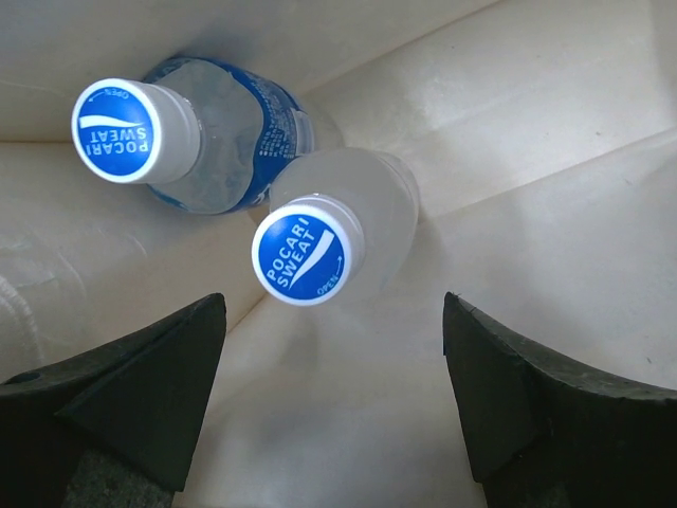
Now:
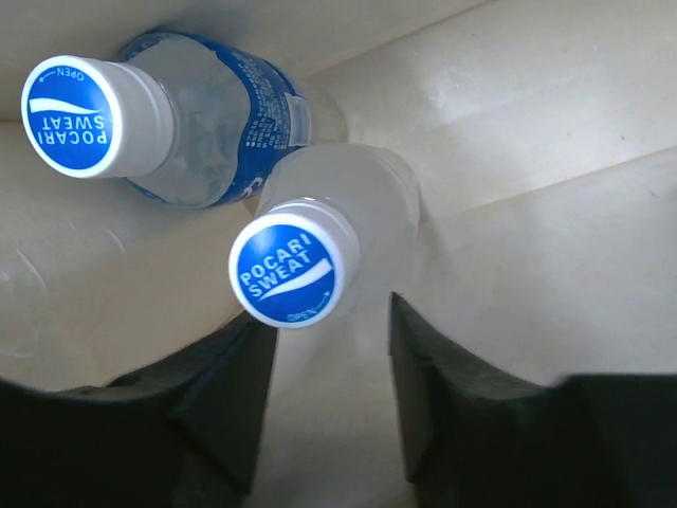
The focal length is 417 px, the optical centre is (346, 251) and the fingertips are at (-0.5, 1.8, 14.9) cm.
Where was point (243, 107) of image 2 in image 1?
[257, 120]
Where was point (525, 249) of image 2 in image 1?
[514, 239]
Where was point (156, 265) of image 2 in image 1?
[177, 269]
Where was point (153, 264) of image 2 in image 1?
[175, 268]
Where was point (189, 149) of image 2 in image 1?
[212, 158]
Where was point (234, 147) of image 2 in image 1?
[249, 156]
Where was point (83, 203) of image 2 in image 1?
[109, 213]
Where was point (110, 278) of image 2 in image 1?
[137, 279]
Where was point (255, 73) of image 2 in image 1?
[265, 90]
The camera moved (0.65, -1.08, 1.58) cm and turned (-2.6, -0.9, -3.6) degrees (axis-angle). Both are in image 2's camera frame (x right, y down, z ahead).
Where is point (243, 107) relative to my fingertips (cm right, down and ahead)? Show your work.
Match in image 1: (257, 120)
Lens distortion: small
Without the rotation = (257, 120) rotated by (2.6, 0.9, 3.6) degrees = (272, 94)
Disparity in x = 272 - 243 = 29 px
Pixels from centre = 272 - 346 = -74 px
Depth = (focal length * move right - pixels from centre * move ahead) / disparity = (417 * 0.65 - (-74) * 1.58) / 29 = (271.05 - (-116.92)) / 29 = 387.97 / 29 = 13.4 cm
Right of the camera = (x - centre x) * depth / focal length = (243 - 346) * 13.4 / 417 = -3.3 cm
Down from the camera = (y - centre y) * depth / focal length = (107 - 251) * 13.4 / 417 = -4.6 cm
From the fingertips = (right, down, depth) - fingertips = (-3.3, -4.6, 13.4) - (-0.5, 1.8, 14.9) = (-2.8, -6.4, -1.5) cm
Would the fingertips close on that exact spot? no
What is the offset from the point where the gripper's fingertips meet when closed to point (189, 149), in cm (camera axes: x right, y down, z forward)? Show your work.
Match in image 1: (212, 158)
Lens distortion: small
Without the rotation = (212, 158) rotated by (2.6, 0.9, 3.6) degrees = (224, 130)
Disparity in x = 224 - 189 = 35 px
Pixels from centre = 224 - 346 = -122 px
Depth = (focal length * move right - pixels from centre * move ahead) / disparity = (417 * 0.65 - (-122) * 1.58) / 35 = (271.05 - (-192.76)) / 35 = 463.81 / 35 = 13.3 cm
Right of the camera = (x - centre x) * depth / focal length = (189 - 346) * 13.3 / 417 = -5.0 cm
Down from the camera = (y - centre y) * depth / focal length = (149 - 251) * 13.3 / 417 = -3.3 cm
From the fingertips = (right, down, depth) - fingertips = (-5.0, -3.3, 13.3) - (-0.5, 1.8, 14.9) = (-4.5, -5.1, -1.6) cm
Would the fingertips close on that exact spot? no
